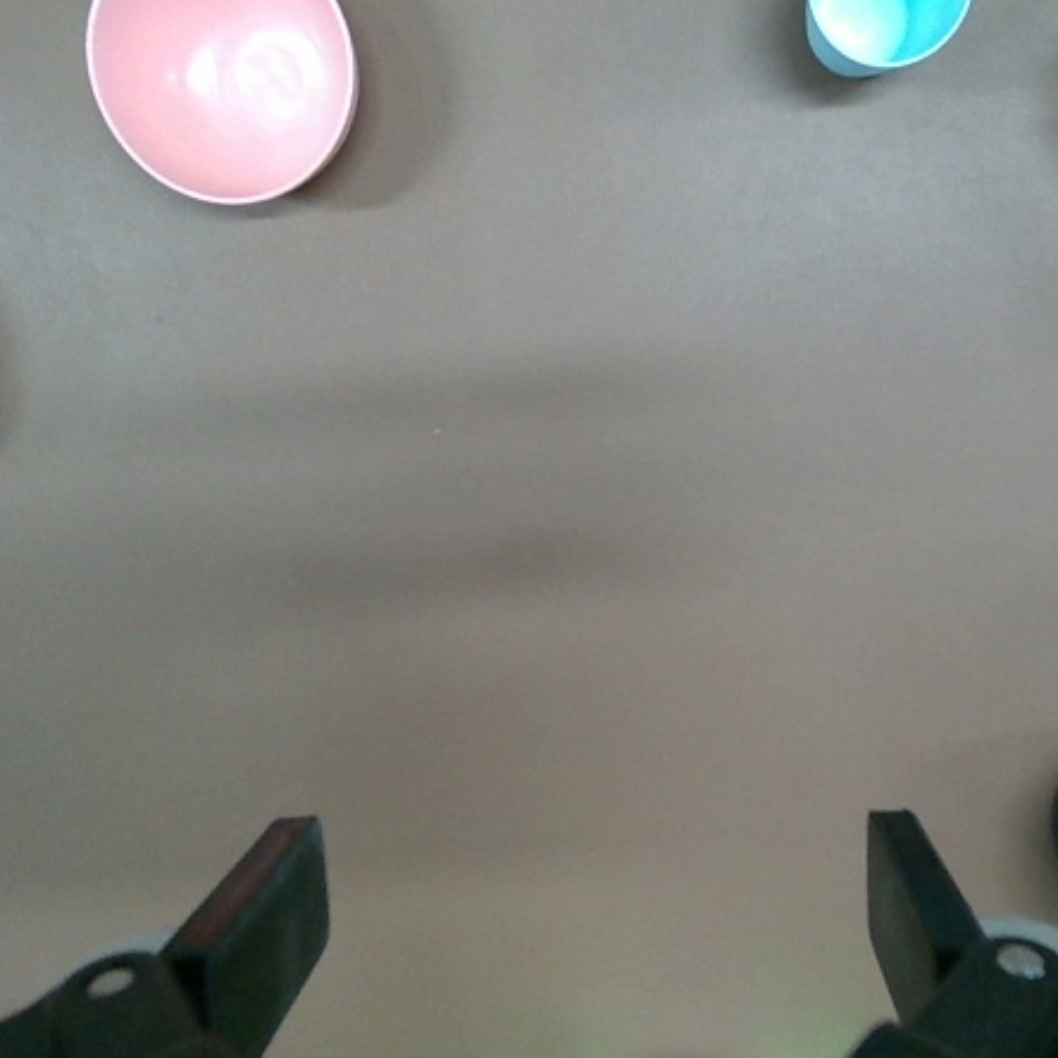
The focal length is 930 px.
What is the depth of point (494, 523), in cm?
57.2
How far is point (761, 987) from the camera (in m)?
0.65
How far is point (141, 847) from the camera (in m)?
0.64
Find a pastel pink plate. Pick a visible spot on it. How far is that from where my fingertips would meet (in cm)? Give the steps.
Where the fingertips would meet: at (600, 825), depth ≈ 16.4 cm
Pastel pink plate: at (222, 70), depth ≈ 50.6 cm
Ahead = object depth − fingertip depth = 50.6 − 16.4 = 34.2 cm
Right of the fingertips ≈ -23.2 cm
Down from the fingertips ≈ -29.2 cm
Straight-line distance = √(ahead² + right² + down²) = √(34.2² + (-23.2)² + (-29.2)²) = 50.6 cm
